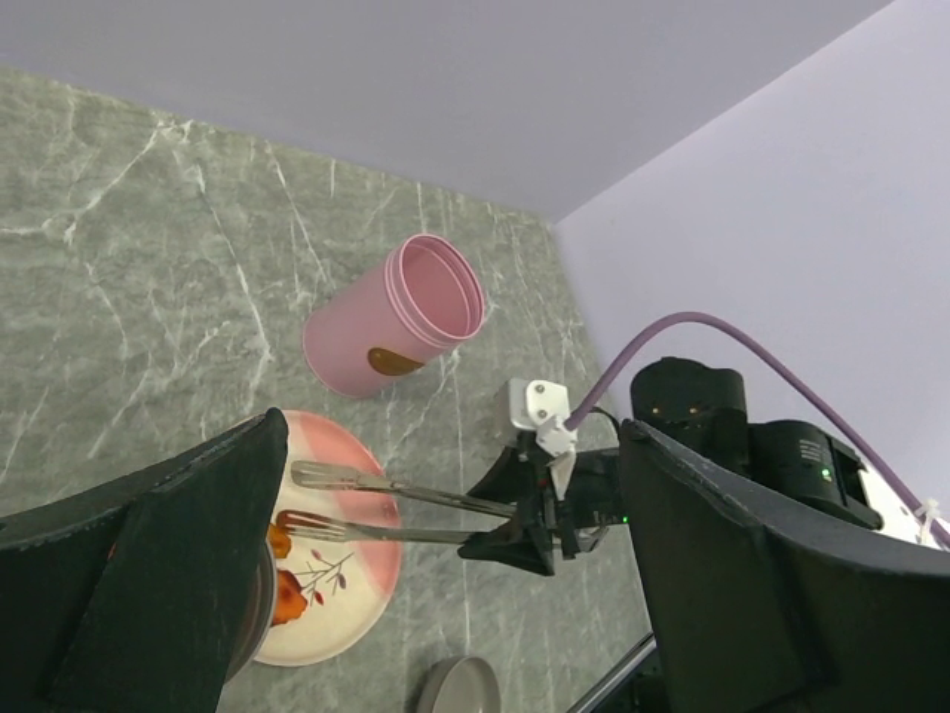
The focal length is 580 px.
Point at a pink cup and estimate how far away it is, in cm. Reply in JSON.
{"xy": [392, 315], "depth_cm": 50.2}
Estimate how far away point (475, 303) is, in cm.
56.6
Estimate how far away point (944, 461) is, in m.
0.76
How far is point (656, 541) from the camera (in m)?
0.12
